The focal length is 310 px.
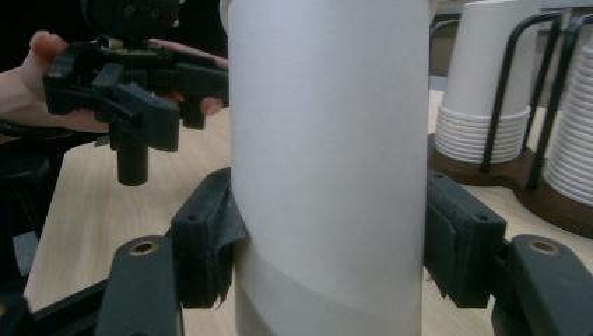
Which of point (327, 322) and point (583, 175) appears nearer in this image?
point (327, 322)

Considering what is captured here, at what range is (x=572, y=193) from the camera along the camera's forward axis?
21.7 centimetres

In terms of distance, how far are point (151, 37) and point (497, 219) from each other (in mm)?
251

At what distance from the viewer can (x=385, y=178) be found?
0.209ft

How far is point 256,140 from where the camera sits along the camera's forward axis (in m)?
0.066

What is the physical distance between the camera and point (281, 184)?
0.064 metres

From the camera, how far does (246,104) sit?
0.067 metres

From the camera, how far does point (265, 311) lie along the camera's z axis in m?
0.071

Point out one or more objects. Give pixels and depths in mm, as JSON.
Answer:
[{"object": "cup", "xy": [329, 140], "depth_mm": 61}]

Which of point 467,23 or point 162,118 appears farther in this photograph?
point 467,23

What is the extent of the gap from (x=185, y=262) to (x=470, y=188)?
268mm

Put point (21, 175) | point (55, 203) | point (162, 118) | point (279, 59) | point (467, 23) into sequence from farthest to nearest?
1. point (21, 175)
2. point (55, 203)
3. point (467, 23)
4. point (162, 118)
5. point (279, 59)

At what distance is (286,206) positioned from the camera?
6.4 centimetres

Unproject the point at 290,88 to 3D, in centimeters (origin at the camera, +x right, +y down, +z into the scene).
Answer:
(-0.1, -1.6, 6.1)

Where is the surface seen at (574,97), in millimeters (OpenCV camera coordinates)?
(190, -48, 206)

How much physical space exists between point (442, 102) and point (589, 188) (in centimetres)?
12.9

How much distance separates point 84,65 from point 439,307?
262 millimetres

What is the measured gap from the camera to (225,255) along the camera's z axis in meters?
0.072
